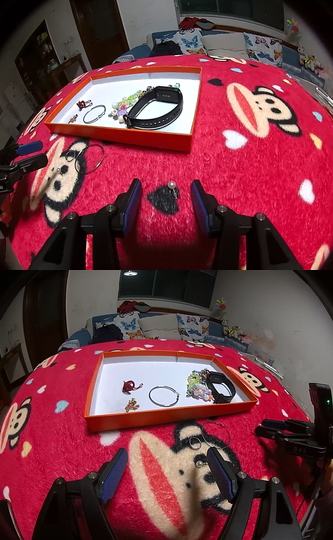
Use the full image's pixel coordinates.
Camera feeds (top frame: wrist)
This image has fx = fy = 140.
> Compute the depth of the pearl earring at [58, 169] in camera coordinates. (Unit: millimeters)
150 mm
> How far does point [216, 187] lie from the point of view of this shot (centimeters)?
11.5 cm
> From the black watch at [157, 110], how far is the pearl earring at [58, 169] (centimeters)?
17.9 cm
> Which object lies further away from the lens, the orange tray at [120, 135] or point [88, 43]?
point [88, 43]
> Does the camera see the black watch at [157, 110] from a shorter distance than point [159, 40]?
yep
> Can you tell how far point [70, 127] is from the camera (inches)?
6.9 in
